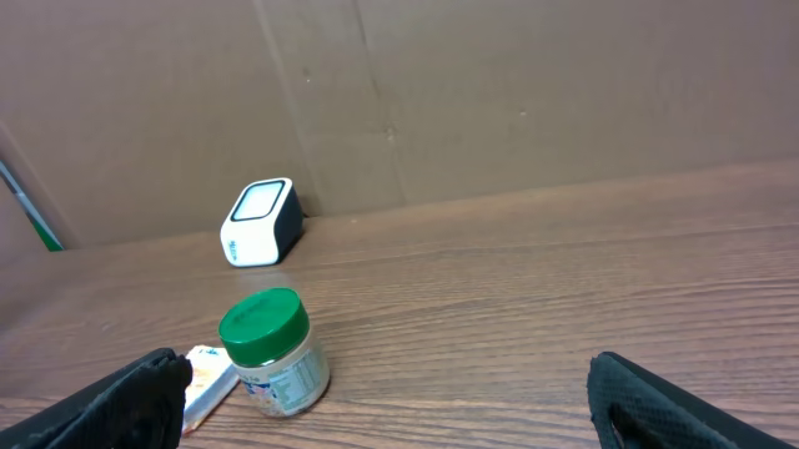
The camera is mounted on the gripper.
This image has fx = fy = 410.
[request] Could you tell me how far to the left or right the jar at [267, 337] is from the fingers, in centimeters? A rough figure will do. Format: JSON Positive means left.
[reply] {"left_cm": 9}
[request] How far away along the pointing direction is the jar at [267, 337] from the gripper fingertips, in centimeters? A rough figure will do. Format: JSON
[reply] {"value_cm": 16}
